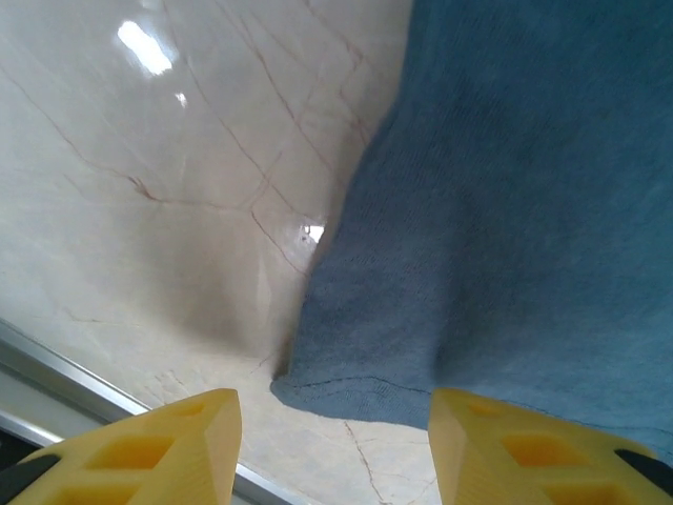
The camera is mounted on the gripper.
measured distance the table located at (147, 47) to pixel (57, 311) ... 7cm
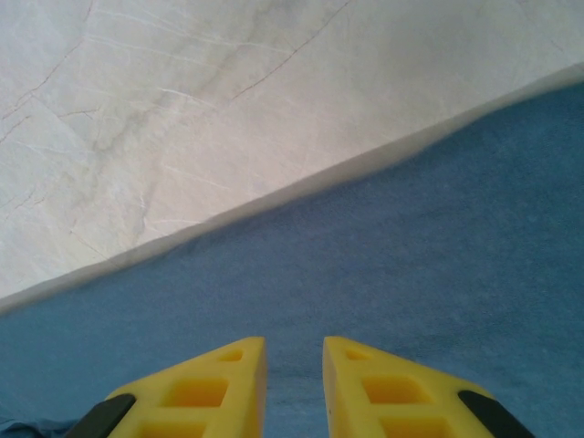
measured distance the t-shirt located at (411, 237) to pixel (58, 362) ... 28cm
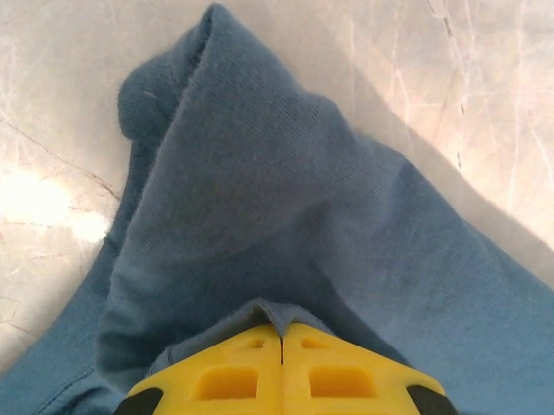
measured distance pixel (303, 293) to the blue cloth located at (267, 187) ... 3cm
